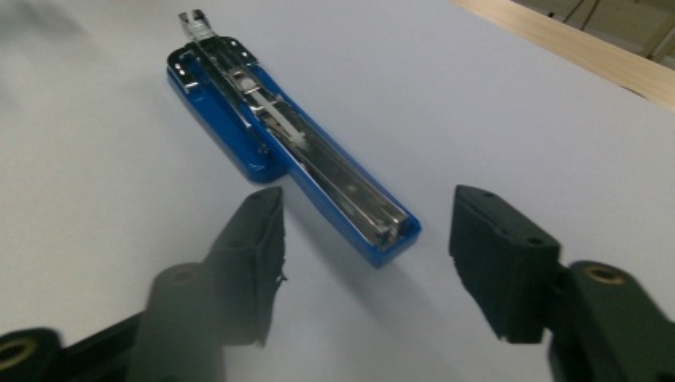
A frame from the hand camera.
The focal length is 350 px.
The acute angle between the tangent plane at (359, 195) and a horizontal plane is 11°.
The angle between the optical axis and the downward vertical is 37°.
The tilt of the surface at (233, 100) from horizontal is 67°.
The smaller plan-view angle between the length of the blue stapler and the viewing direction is 41°.
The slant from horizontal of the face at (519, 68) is 0°.
